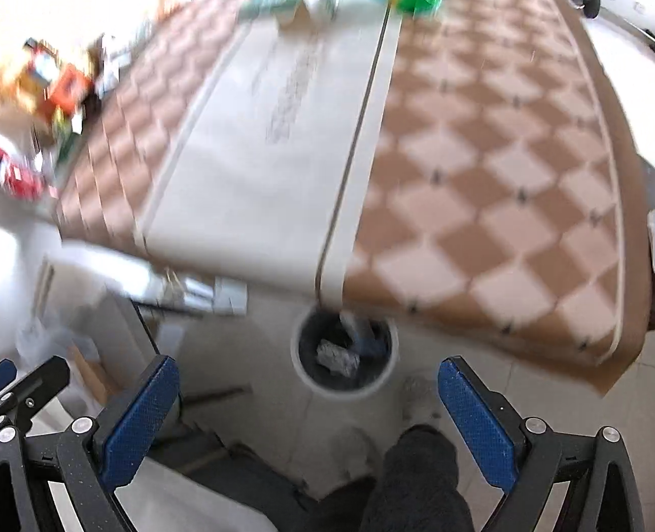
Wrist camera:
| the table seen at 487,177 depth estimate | 25.8 centimeters |
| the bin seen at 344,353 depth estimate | 84.8 centimeters |
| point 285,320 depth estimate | 104.5 centimeters |
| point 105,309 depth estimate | 70.2 centimeters |
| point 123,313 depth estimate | 68.6 centimeters |
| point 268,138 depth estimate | 32.3 centimeters |
